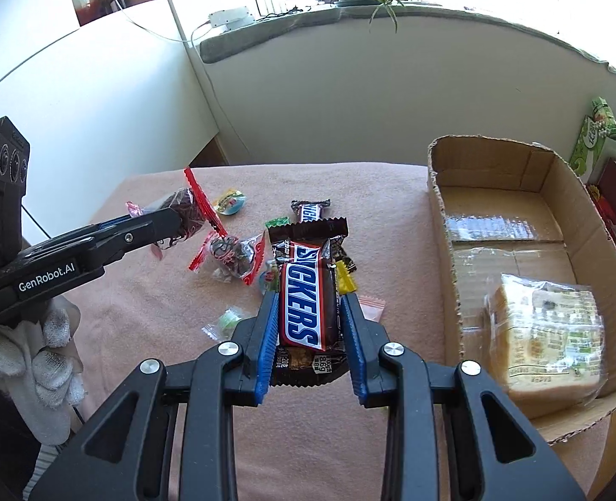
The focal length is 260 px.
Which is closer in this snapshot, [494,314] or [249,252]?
[494,314]

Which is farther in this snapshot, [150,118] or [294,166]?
[150,118]

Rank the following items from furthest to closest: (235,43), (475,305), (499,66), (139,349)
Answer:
(235,43) > (499,66) > (139,349) > (475,305)

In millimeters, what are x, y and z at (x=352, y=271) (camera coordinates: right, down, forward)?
(38, 19, 225)

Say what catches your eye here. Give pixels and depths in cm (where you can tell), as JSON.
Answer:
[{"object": "pink sachet", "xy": [371, 307], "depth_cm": 19.8}, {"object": "open cardboard box", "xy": [441, 203], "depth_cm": 16.5}, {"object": "wrapped bread slice", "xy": [547, 339]}]

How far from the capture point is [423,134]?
61.3 centimetres

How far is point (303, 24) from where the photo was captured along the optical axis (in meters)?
0.449

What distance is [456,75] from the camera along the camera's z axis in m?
0.449

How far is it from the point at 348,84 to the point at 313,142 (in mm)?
214

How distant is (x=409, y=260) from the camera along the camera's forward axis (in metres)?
0.219

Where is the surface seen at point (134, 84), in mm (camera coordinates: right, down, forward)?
(-431, -398, 439)

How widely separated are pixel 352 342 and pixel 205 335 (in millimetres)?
172

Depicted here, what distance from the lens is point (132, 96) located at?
446mm

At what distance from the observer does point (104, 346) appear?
0.219 metres

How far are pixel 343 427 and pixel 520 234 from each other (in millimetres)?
235

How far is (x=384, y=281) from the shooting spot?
0.213 m

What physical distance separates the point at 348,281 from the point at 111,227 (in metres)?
0.177

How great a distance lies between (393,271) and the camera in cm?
21.6
